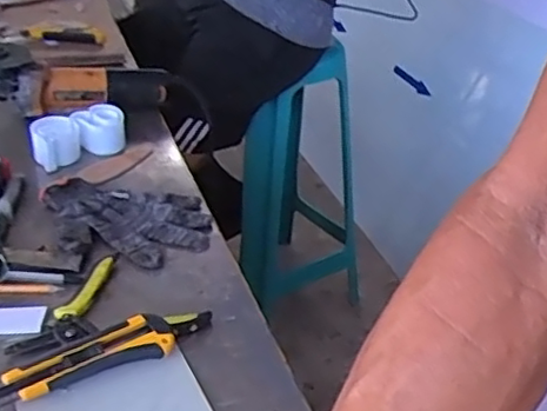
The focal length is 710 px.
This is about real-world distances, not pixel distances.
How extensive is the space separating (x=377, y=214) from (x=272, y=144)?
638 mm

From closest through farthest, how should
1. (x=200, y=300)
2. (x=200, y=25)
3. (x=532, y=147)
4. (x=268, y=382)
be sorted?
(x=532, y=147) < (x=268, y=382) < (x=200, y=300) < (x=200, y=25)

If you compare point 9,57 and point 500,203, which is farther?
point 9,57

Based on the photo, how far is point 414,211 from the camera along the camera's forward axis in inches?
87.01

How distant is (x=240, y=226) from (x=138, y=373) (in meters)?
1.095

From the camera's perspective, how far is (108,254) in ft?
2.361

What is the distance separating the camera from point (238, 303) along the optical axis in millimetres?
682

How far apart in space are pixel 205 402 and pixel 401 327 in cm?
28.8

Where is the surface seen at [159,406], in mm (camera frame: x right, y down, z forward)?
(-88, 156, 551)

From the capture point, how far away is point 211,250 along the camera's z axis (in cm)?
75.2

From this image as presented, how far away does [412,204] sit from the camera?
2.204 m

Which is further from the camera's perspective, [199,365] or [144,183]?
[144,183]

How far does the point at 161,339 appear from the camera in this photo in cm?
59.8

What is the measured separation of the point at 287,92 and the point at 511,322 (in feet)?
4.023

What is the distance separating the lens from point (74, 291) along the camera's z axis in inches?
26.72

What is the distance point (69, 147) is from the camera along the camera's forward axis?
867mm

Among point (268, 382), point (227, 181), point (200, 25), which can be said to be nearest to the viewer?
point (268, 382)

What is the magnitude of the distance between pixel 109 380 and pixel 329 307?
4.178 feet

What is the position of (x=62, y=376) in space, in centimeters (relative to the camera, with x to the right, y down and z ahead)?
(-16.7, 13.5, 56.0)

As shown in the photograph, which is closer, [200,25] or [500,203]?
[500,203]

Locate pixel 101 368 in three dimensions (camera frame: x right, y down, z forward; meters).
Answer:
(-0.139, 0.132, 0.575)

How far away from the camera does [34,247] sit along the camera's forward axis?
726 mm

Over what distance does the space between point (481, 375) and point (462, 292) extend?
3.5cm
